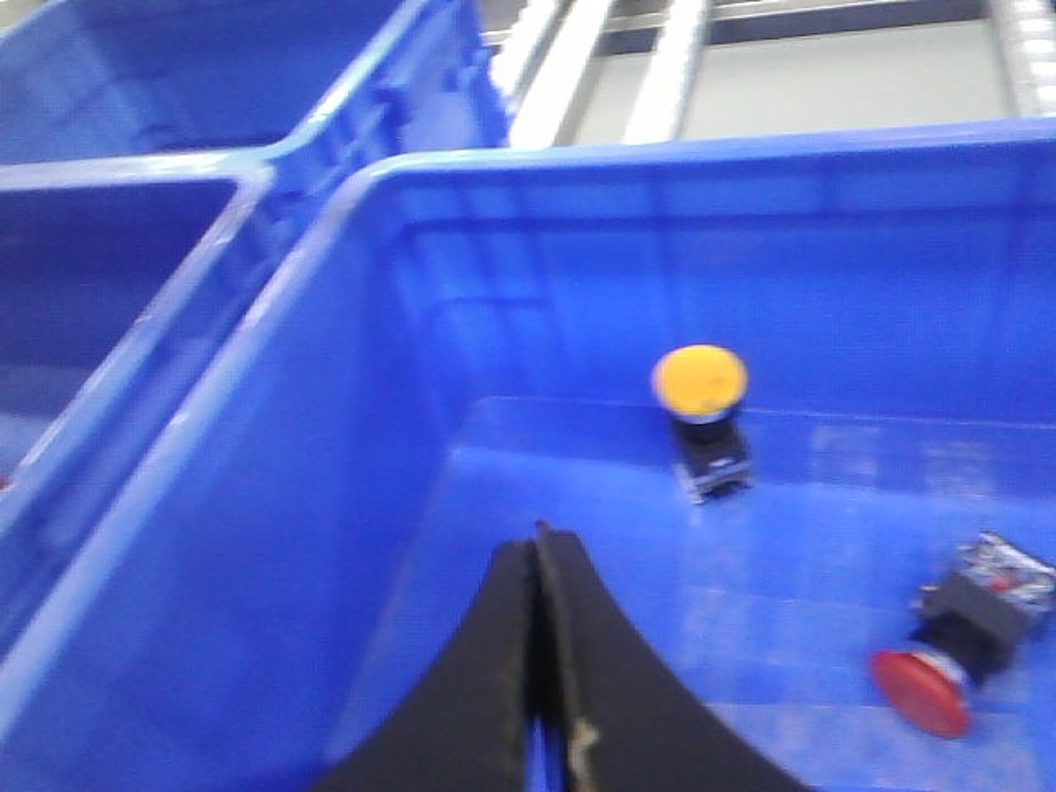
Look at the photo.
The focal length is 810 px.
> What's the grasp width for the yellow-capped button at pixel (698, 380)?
3.7 centimetres.
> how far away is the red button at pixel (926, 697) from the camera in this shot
27.4 centimetres.
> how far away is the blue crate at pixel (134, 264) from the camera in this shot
43.7 centimetres.
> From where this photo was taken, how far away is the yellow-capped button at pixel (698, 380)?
33.1 centimetres.
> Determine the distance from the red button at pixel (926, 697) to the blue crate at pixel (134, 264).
41.8 centimetres.
